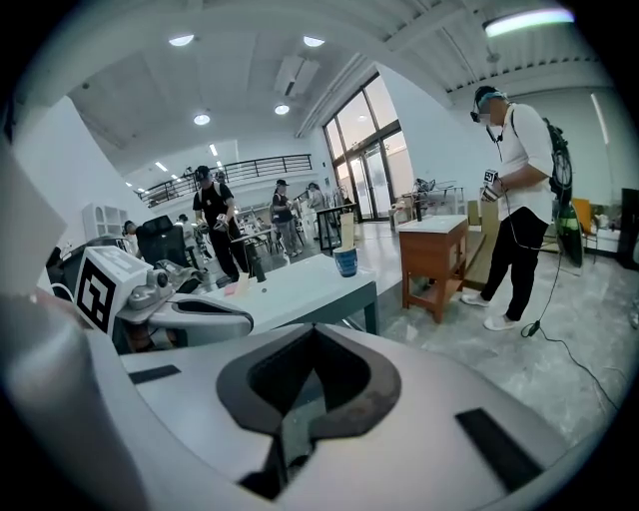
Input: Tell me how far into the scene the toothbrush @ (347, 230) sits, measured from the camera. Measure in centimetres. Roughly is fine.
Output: The toothbrush @ (347, 230) sits about 51 cm away.
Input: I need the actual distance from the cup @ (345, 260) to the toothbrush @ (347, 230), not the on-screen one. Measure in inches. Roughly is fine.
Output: ~4 in
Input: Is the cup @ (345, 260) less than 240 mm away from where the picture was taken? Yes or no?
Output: No.
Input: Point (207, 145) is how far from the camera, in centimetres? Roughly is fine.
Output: The camera is 460 cm from point (207, 145).
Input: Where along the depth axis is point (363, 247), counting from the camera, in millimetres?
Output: It's roughly 2528 mm from the lens.
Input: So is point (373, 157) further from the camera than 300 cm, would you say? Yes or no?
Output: Yes.
